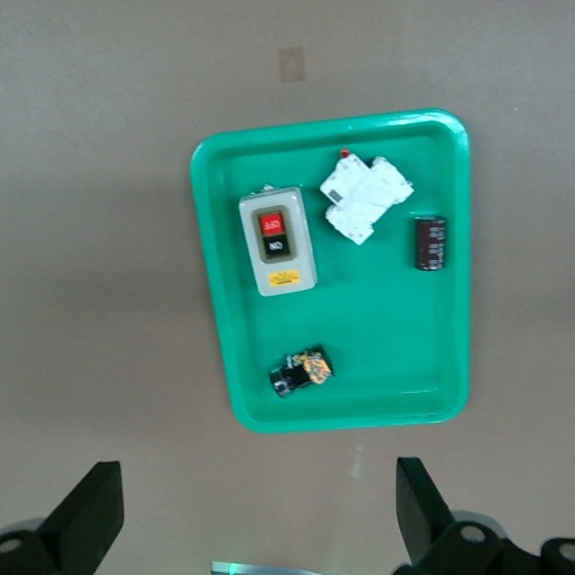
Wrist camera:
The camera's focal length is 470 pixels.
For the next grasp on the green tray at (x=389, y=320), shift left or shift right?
Right
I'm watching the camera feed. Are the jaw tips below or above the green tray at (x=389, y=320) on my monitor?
Below
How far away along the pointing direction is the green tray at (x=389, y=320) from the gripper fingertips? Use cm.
Around 34.4 cm
